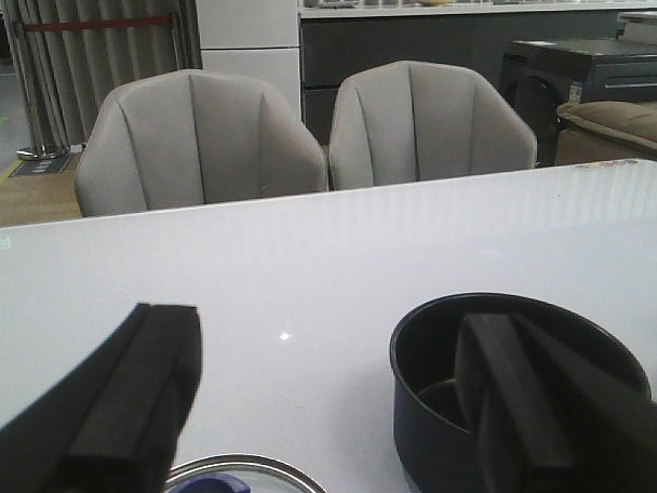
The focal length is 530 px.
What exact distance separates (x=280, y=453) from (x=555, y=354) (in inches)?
14.46

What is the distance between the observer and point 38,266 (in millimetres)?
699

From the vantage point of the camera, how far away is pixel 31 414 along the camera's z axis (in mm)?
71

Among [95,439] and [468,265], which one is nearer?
[95,439]

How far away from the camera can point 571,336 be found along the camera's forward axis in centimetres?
42.5

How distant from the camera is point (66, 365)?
52.1cm

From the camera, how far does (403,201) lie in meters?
0.88

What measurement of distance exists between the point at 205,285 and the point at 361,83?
734 millimetres

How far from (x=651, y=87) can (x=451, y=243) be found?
1684 millimetres

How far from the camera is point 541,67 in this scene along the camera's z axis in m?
2.14

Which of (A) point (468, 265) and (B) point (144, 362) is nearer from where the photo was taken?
(B) point (144, 362)

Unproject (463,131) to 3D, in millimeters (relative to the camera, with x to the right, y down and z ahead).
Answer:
(317, -271, 1237)

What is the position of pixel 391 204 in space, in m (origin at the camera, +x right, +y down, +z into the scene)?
(0.104, -0.069, 0.871)

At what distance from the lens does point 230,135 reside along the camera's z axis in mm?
1135

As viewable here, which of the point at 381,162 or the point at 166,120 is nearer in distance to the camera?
the point at 166,120

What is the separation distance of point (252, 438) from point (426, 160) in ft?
3.13

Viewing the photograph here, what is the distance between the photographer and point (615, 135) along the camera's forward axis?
5.471ft

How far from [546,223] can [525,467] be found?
779 mm

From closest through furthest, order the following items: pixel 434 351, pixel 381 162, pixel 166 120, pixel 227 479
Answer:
pixel 227 479 → pixel 434 351 → pixel 166 120 → pixel 381 162

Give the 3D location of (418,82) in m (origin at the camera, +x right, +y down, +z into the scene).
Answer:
(0.214, -0.389, 1.243)

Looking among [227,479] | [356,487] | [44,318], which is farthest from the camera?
[44,318]

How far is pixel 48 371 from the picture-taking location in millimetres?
515

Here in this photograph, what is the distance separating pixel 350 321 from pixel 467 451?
0.26 meters
